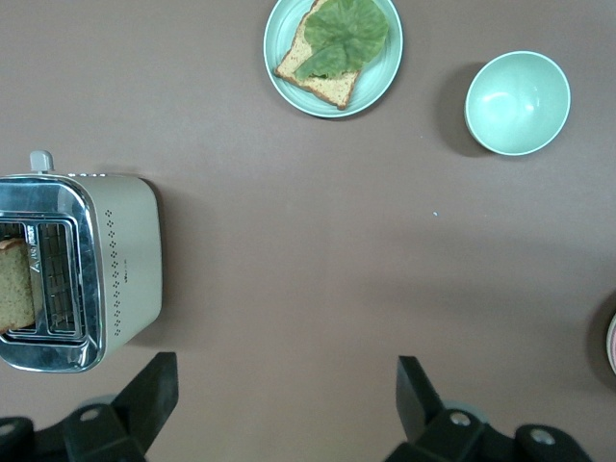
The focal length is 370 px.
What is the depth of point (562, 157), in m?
0.553
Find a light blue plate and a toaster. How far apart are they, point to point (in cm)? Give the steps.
Light blue plate: pixel (377, 76), depth: about 54.7 cm
Toaster: pixel (89, 226), depth: about 44.6 cm
Gap in the image plane: about 42.9 cm
Depth gap = 54.7 - 44.6 = 10.1 cm
Distance = sqrt(gap in the image plane^2 + depth gap^2) = sqrt(42.9^2 + 10.1^2) = 44.1 cm
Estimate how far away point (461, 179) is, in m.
0.569
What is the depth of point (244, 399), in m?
0.652
